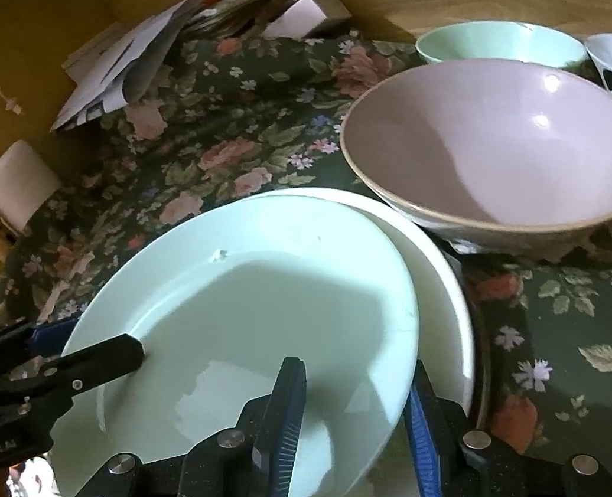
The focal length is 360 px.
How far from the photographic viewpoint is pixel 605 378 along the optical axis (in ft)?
0.321

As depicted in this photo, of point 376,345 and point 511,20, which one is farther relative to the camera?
point 511,20

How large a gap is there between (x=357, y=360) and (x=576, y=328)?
9.4 centimetres

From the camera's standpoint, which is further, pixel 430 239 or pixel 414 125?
pixel 414 125

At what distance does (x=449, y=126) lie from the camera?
0.210 meters

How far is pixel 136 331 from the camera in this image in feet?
0.589

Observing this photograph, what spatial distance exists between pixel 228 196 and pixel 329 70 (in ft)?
0.494

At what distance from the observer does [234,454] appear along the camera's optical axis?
70mm

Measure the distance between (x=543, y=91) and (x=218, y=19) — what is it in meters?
0.285

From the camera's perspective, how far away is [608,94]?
136 millimetres

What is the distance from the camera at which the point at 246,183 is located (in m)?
0.289

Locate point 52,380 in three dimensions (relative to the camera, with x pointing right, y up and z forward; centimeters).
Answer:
(-10.9, -5.1, 12.0)

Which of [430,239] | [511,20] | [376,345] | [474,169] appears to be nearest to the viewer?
[376,345]

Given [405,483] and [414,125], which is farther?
[414,125]

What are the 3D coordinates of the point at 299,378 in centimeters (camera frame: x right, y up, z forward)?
(-0.2, -4.0, 10.7)

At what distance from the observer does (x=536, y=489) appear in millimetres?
53

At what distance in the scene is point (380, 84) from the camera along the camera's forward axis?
20.3 cm

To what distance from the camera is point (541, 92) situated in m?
0.175

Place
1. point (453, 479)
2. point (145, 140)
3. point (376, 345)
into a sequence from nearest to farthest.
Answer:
point (453, 479), point (376, 345), point (145, 140)

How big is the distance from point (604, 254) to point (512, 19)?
10.57 inches

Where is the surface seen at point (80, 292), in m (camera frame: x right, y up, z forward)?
(-0.206, -0.034, 0.283)

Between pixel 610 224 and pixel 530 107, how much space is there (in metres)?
0.088

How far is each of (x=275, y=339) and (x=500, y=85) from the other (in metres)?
0.201
